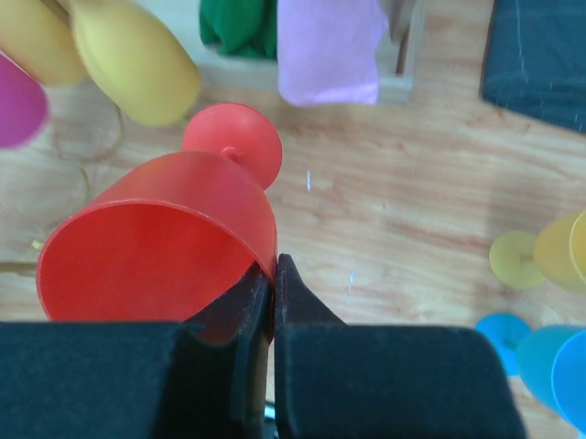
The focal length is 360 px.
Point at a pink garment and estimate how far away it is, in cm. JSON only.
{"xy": [328, 40], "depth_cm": 27.2}
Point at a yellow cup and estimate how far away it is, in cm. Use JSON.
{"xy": [560, 246], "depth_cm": 31.1}
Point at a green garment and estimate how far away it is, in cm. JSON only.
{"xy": [239, 25], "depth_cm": 37.1}
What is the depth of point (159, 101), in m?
0.312
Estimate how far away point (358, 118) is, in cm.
50.5
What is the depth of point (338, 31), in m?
0.263
